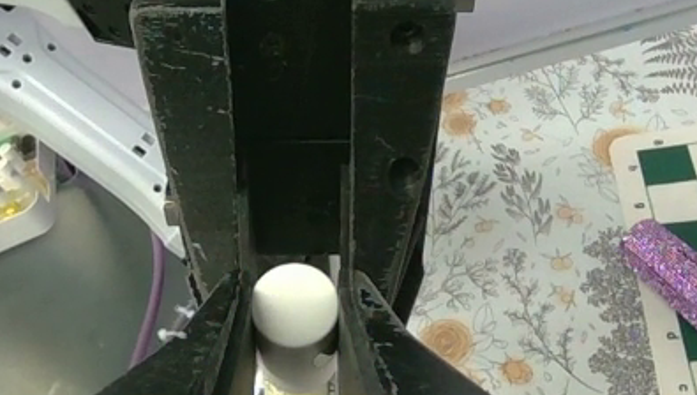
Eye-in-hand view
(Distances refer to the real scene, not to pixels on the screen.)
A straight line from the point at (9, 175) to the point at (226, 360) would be 71.9 centimeters long.
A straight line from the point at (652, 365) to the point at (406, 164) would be 39.9 centimeters long.
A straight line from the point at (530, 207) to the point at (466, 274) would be 7.8 centimeters long.
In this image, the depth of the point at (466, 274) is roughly 59.7 centimeters.
